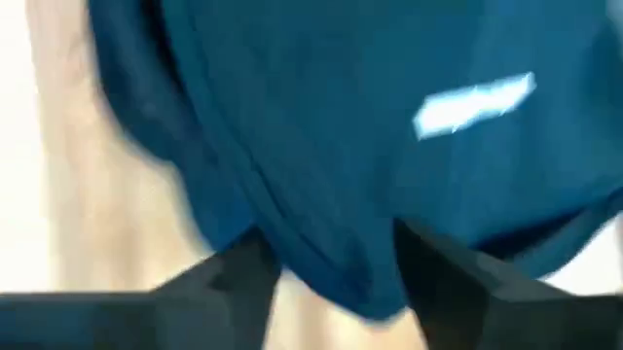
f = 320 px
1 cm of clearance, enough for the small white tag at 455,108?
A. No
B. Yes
A
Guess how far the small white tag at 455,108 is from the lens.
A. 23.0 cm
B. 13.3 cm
A
